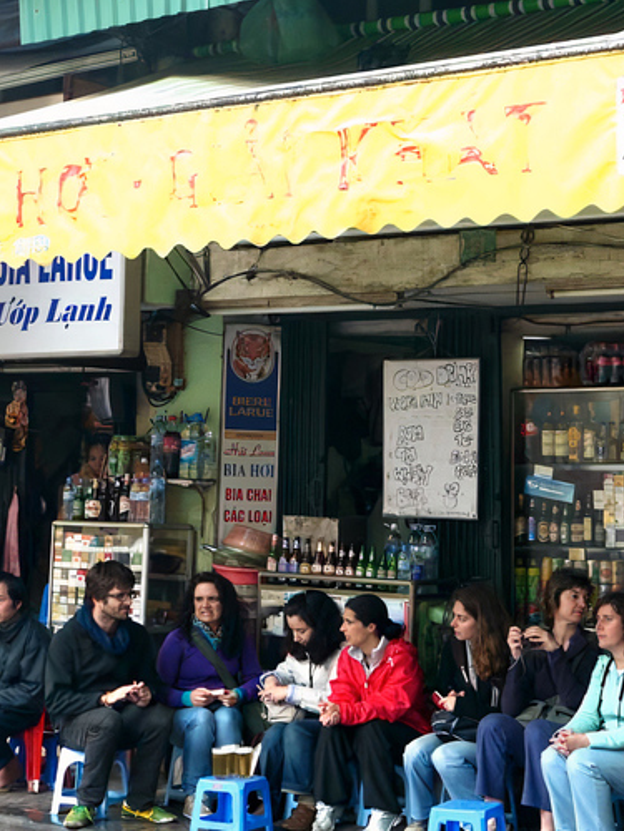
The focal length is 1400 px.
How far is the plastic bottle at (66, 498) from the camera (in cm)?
1000.0
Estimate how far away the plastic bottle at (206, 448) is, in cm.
955.5
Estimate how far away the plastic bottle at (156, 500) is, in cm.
957.8
